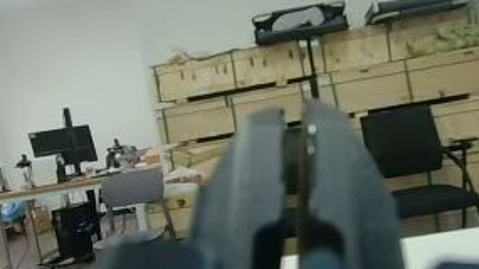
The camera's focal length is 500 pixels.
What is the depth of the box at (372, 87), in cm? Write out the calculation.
Real size ≈ 51.4 cm
Edge pixels: (334, 93), (408, 82)
Size in the image = √((408 − 334)² + (93 − 82)²) = 75 px
Depth = focal length × real size / size in the image = 500 × 51.4 / 75 = 342.7 cm
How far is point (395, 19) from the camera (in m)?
3.454
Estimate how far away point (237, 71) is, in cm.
360.6
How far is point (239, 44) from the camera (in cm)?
367.1
